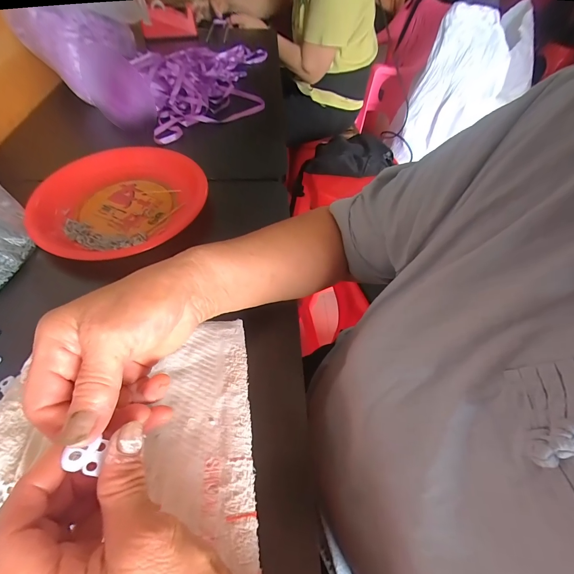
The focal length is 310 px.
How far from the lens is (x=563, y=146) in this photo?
165 millimetres

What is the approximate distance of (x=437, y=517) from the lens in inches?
7.34

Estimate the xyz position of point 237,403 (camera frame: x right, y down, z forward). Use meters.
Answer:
(-0.044, 0.104, 0.272)

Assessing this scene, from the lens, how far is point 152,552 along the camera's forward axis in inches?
5.45

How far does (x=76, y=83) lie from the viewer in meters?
0.582

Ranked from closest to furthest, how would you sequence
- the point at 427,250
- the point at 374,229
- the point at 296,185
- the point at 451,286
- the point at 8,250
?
the point at 451,286 < the point at 427,250 < the point at 374,229 < the point at 8,250 < the point at 296,185

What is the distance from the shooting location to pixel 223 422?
26.4cm

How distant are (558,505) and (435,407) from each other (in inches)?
2.68

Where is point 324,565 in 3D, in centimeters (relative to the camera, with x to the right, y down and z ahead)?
(4.3, 31.7, 34.9)

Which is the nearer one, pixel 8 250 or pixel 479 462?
pixel 479 462

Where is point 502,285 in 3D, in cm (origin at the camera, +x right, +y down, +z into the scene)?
(13.1, -0.1, 18.6)

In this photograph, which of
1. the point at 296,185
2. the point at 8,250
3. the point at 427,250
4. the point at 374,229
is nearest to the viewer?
the point at 427,250

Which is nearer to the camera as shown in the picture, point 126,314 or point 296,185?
point 126,314

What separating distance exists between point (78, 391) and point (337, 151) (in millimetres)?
896

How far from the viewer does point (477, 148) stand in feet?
0.686

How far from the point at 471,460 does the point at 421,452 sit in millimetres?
30

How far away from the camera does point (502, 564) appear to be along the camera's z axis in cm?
15.8

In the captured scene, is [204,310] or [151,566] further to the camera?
[204,310]

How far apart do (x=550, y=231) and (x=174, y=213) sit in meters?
0.400

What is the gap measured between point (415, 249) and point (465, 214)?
0.050 metres

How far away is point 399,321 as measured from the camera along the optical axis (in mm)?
246

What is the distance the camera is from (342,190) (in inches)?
37.73

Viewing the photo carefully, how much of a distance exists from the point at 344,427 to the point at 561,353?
17.8cm
